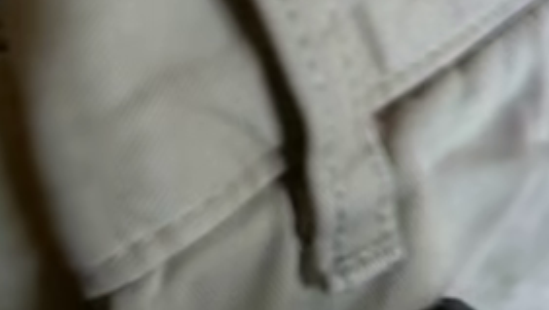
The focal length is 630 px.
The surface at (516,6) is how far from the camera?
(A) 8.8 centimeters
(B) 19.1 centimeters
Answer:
A
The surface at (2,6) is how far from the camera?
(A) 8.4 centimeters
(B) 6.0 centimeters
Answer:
B
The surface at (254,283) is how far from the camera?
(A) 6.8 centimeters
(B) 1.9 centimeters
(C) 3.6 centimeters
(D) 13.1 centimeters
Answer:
A
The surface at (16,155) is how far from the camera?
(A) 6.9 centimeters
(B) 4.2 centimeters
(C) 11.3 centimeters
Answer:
A
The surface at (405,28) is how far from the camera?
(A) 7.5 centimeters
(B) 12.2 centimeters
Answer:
A
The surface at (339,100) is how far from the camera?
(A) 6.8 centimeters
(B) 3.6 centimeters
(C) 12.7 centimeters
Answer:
A
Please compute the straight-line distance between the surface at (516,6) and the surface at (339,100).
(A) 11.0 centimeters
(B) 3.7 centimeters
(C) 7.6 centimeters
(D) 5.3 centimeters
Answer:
B
